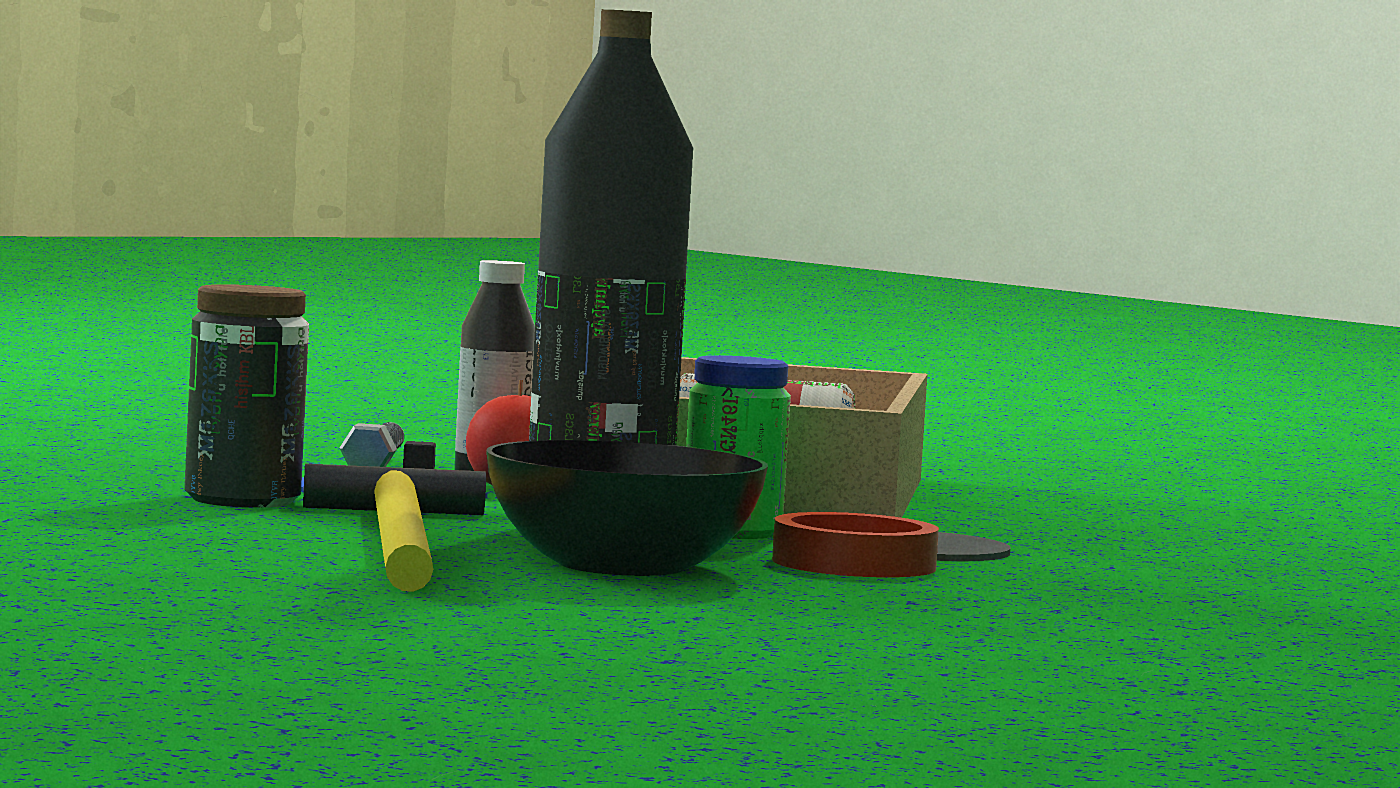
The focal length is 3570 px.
**Question:** Looking at this photo, what's the depth of pixel (238, 335)?
**Answer:** Approximately 2.14 meters.

**Question:** Range to pixel (58, 762)?
**Answer:** Approximately 1.39 meters.

**Question:** how far away is the bolt @ (372, 444) from the camera in this shot
**Answer:** Approximately 2.36 meters.

